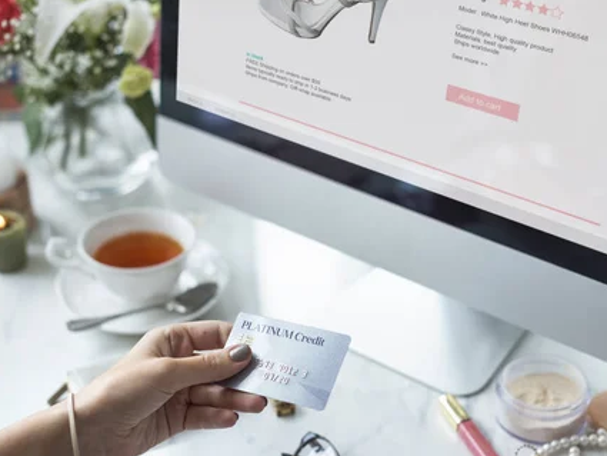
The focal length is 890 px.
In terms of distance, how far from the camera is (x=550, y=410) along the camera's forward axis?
776 millimetres

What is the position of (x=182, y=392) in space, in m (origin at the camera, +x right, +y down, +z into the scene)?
(-0.10, 0.14, 0.74)

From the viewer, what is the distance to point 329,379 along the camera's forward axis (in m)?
0.67

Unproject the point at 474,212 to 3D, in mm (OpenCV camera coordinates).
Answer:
(140, -13, 725)

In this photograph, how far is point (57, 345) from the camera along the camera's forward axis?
914mm

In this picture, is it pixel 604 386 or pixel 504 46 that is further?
pixel 604 386

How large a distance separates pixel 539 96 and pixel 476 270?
6.8 inches

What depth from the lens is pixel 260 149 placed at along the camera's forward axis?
0.84 m

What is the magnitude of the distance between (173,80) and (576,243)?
1.37 feet

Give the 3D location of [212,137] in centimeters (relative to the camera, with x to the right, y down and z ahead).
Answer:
(-9, -9, 88)

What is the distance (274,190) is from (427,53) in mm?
230

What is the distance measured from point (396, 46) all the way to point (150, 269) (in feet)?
1.13

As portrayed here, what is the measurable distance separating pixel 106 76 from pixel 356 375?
47cm

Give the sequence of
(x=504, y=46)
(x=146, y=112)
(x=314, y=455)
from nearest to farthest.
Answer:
(x=504, y=46)
(x=314, y=455)
(x=146, y=112)

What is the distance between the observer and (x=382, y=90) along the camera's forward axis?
727mm

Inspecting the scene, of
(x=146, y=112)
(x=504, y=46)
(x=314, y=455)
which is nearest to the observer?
(x=504, y=46)

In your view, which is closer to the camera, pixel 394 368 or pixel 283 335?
pixel 283 335

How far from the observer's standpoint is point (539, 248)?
0.71 metres

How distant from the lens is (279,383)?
2.23ft

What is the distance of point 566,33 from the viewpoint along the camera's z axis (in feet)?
2.04

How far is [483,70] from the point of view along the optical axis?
2.19ft

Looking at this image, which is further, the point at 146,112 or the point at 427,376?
the point at 146,112

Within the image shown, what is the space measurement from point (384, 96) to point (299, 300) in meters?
0.31
